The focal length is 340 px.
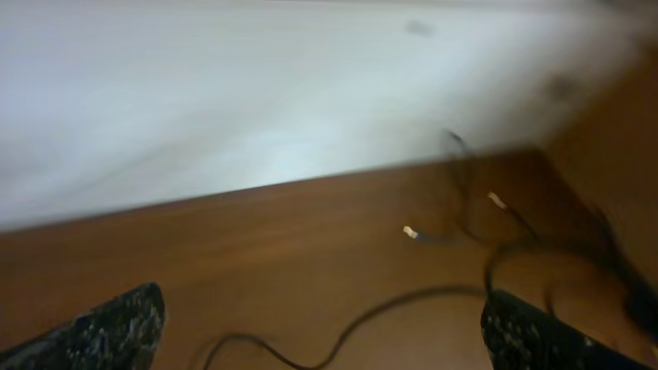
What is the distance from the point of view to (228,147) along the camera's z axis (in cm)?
52.9

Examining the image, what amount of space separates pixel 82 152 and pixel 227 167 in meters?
0.203

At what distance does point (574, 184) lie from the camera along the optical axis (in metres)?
0.860

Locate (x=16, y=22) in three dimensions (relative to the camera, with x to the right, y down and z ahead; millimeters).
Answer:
(-281, -147, 297)

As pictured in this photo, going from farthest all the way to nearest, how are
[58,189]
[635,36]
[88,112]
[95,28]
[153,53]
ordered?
1. [635,36]
2. [58,189]
3. [88,112]
4. [153,53]
5. [95,28]

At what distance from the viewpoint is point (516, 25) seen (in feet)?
1.660

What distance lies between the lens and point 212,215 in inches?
23.31

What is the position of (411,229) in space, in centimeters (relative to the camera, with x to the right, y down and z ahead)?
(16.4, 8.8, 67.2)

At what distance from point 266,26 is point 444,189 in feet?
1.752

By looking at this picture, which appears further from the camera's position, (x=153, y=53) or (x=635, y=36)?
(x=635, y=36)

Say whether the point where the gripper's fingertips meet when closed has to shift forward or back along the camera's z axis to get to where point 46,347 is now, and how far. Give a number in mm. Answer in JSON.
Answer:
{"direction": "back", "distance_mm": 36}

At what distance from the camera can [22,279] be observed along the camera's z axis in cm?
47.2

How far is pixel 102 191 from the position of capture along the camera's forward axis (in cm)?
51.8

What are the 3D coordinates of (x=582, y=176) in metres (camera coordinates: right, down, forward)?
(0.638, -0.024, 0.835)

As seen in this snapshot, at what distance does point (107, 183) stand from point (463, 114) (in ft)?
2.126

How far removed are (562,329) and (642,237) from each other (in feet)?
3.060

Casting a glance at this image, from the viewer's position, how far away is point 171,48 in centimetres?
36.4

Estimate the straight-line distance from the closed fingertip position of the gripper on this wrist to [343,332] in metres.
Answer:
0.480

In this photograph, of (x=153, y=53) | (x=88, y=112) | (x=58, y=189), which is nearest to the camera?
(x=153, y=53)

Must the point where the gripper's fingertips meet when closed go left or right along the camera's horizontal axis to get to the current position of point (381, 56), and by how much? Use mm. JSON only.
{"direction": "right", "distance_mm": 74}

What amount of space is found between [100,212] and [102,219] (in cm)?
1.5

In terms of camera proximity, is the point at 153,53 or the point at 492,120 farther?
the point at 492,120

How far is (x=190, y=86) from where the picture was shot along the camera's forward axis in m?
0.412

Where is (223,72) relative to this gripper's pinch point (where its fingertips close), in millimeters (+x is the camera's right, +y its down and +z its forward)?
(-130, -174, 315)

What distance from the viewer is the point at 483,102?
2.170 ft

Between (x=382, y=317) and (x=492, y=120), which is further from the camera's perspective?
(x=492, y=120)

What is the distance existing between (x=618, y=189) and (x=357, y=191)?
618 mm
